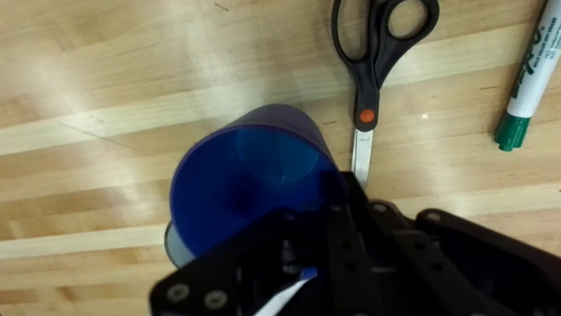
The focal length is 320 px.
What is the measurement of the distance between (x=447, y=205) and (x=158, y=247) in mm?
297

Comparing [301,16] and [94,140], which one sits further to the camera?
[94,140]

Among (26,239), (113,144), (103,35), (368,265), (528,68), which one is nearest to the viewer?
(368,265)

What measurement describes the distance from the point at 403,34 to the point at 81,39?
256 millimetres

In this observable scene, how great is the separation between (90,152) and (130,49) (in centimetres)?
11.4

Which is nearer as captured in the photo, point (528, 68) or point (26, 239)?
point (528, 68)

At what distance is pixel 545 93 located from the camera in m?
0.237

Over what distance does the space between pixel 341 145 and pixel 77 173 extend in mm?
262

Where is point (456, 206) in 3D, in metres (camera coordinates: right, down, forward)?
(0.156, 0.043, 0.287)

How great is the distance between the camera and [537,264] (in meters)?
0.094

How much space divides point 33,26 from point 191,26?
0.138 meters

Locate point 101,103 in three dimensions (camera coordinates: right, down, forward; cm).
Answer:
(-16.2, -4.9, 28.9)

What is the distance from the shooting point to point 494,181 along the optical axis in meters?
0.272

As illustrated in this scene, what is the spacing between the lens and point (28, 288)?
41.4cm

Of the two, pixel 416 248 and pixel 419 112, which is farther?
pixel 419 112

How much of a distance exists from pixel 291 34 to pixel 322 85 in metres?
0.046

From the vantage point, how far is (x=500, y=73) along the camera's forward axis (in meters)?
0.234

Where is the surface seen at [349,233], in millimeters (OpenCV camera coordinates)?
(22, 24, 102)

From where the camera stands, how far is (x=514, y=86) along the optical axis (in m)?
0.232

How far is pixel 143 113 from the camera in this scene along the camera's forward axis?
288 mm

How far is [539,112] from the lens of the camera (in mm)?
243

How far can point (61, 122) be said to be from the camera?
0.303m

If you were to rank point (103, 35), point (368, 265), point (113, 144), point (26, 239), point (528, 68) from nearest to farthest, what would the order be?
point (368, 265)
point (528, 68)
point (103, 35)
point (113, 144)
point (26, 239)
